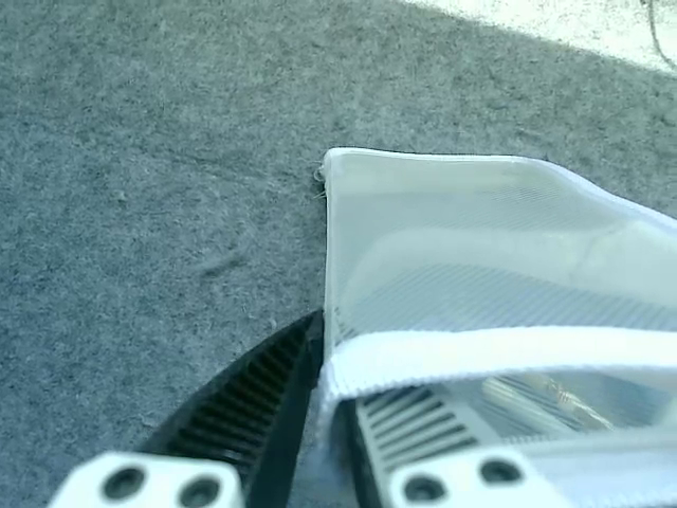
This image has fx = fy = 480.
<question>Okay, the spot at (604, 88) versus the spot at (461, 348): which one's closer to the camera?
[a] the spot at (604, 88)
[b] the spot at (461, 348)</question>
<answer>[b]</answer>
<question>How far does the camera sit from the spot at (603, 111)?
[a] 0.62 m
[b] 0.29 m</question>
<answer>[b]</answer>
<question>Identify the one closer to the camera: the spot at (167, 436) or the spot at (32, 77).
[a] the spot at (167, 436)
[b] the spot at (32, 77)</question>
<answer>[a]</answer>
<question>Less than 0.1 m between the lens and the spot at (502, 138)?
[a] No
[b] Yes</question>
<answer>[a]</answer>
